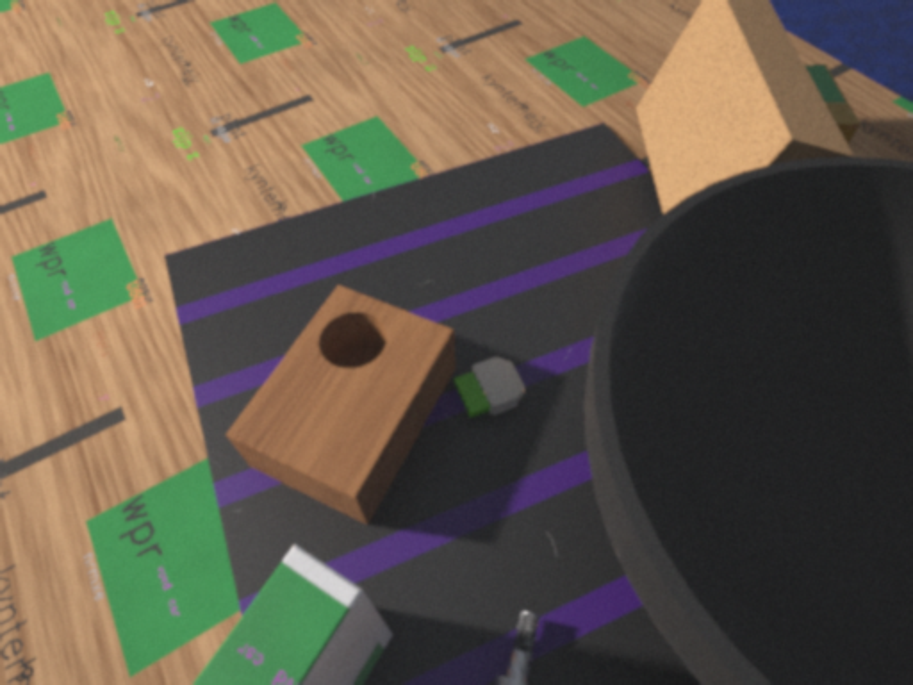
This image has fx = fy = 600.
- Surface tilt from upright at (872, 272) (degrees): 27
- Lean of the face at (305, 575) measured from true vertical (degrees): 90
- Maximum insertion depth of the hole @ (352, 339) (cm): 3.1
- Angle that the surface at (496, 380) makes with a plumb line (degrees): 90
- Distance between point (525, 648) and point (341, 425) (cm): 11.0
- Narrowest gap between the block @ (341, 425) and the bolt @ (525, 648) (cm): 7.2
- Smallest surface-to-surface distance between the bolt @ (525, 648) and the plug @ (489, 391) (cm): 8.7
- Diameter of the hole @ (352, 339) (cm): 3.1
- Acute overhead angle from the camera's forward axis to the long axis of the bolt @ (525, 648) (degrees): 18
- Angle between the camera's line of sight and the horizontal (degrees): 56
